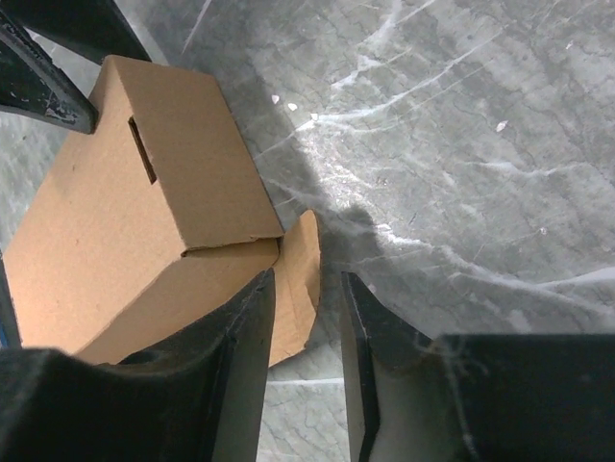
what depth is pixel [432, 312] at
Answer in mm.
147 millimetres.
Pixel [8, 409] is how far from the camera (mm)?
32 millimetres.
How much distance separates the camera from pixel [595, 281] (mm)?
115 millimetres.
